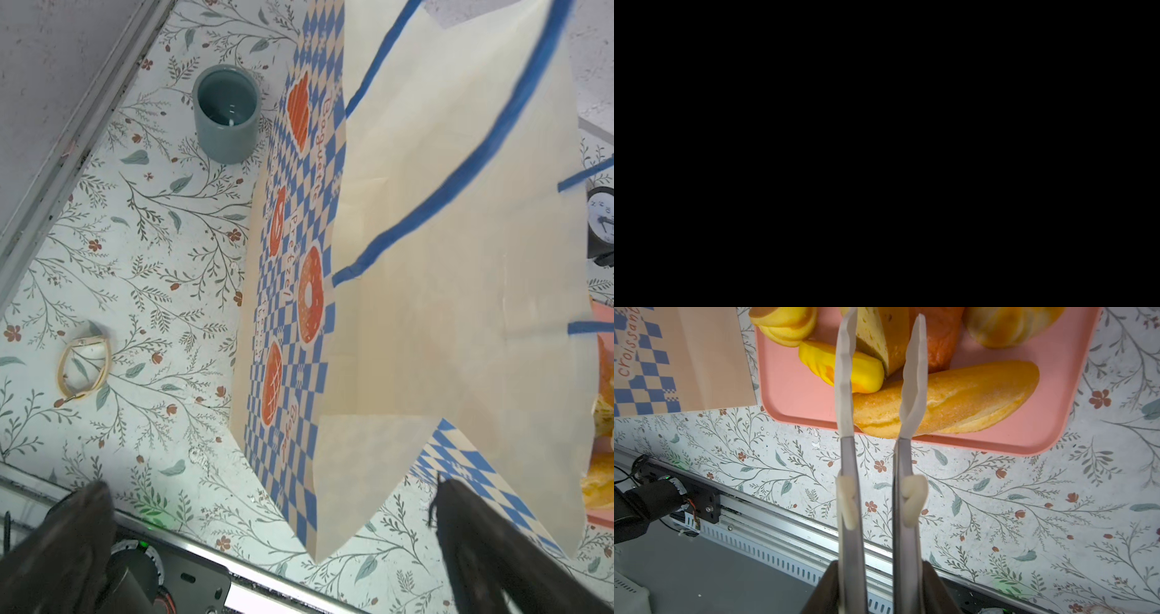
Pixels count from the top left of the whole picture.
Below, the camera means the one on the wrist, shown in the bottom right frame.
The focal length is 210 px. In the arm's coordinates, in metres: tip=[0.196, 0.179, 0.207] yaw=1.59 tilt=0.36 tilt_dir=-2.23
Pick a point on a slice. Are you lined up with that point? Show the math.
Slice: at (868, 307)
Going straight down, the gripper lands at: (879, 573)
Gap right in the image ~ -0.034 m
Gap up in the image ~ 0.134 m
Image right, in the arm's axes = (cos(yaw), sin(yaw)) = (cos(1.59), sin(1.59)) = (-0.019, 1.000)
Image up, in the arm's axes = (-sin(yaw), cos(yaw)) = (-1.000, -0.019)
Move = gap right * image right + gap up * image up = -0.034 * (-0.019, 1.000) + 0.134 * (-1.000, -0.019) = (-0.133, -0.037) m
Goal = tip + move = (0.196, 0.179) + (-0.133, -0.037) = (0.063, 0.142) m
Length of the move = sqrt((-0.133)**2 + (-0.037)**2) = 0.138 m
Lined up (within 0.02 m)? 0.138 >= 0.02, so no
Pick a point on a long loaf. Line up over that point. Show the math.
Long loaf: at (966, 398)
Going straight down, the gripper lands at: (879, 573)
Gap right in the image ~ 0.043 m
Gap up in the image ~ 0.071 m
Image right, in the arm's axes = (cos(yaw), sin(yaw)) = (cos(1.59), sin(1.59)) = (-0.019, 1.000)
Image up, in the arm's axes = (-sin(yaw), cos(yaw)) = (-1.000, -0.019)
Move = gap right * image right + gap up * image up = 0.043 * (-0.019, 1.000) + 0.071 * (-1.000, -0.019) = (-0.072, 0.042) m
Goal = tip + move = (0.196, 0.179) + (-0.072, 0.042) = (0.124, 0.221) m
Length of the move = sqrt((-0.072)**2 + 0.042**2) = 0.083 m
Lined up before moving (within 0.02 m)? 0.083 >= 0.02, so no
